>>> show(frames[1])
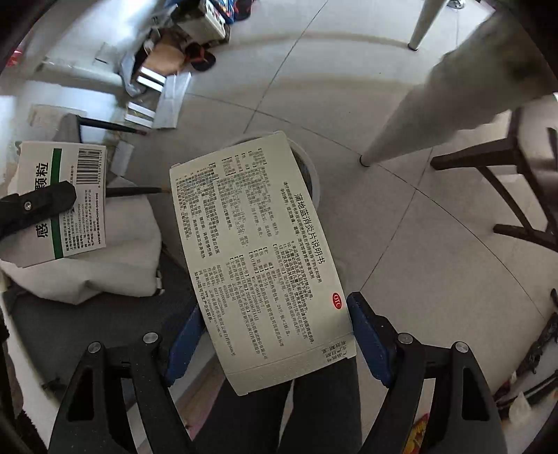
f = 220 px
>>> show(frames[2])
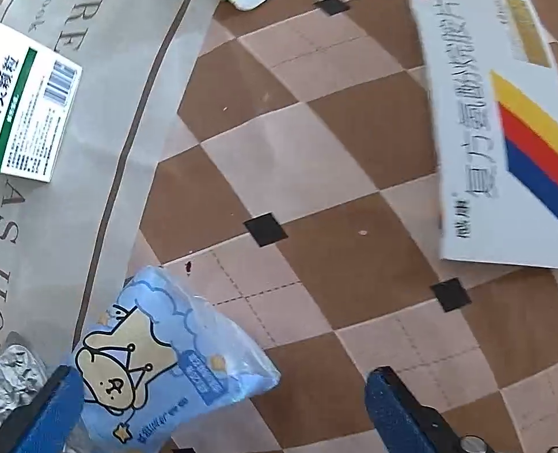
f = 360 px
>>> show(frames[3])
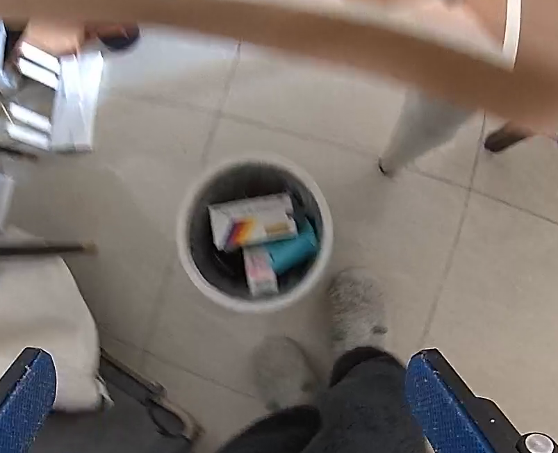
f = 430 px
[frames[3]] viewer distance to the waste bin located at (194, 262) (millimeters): 720
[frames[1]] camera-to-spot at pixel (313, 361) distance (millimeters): 101
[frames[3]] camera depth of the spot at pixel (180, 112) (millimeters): 1013
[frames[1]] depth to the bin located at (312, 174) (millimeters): 408
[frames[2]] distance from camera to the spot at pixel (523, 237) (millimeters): 118
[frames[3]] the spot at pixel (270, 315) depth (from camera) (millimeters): 974
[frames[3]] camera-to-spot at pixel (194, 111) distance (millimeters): 1008
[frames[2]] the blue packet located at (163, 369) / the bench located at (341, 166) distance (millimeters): 107
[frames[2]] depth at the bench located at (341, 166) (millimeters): 149
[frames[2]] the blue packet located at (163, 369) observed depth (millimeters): 114
